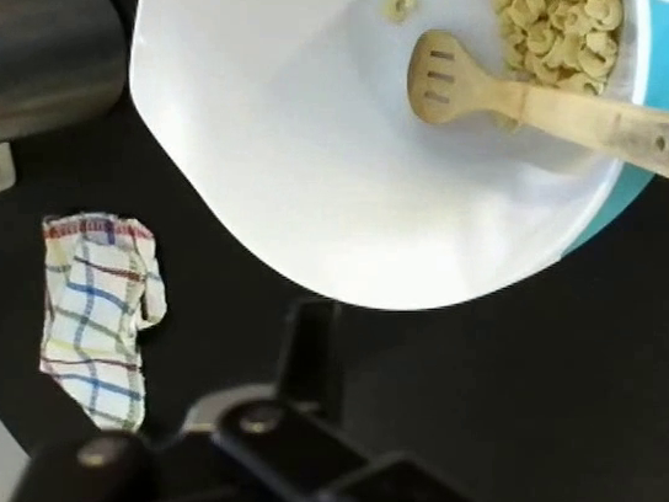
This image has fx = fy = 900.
### Depth reading at the checked cloth at (98,320)? A rough figure will do.
86 centimeters

### Range to the surface at (629,335)? A rough figure will do.
59 centimeters

### In three-dimensional space, how far apart are the checked cloth at (98,320) and the surface at (399,350)? A rough figure will do.
31 centimeters

### In terms of distance from the camera, by what margin does the surface at (421,199) exceed the surface at (610,191)? A rough figure will do.
17 centimeters

### From this vantage point, how far off is the surface at (67,279)? A rough figure will do.
87 centimeters

### what is distance between the surface at (629,335) and the surface at (519,106)
A rough figure will do.
20 centimeters

### Is the surface at (519,106) set back farther from the camera than the surface at (395,329)?
No

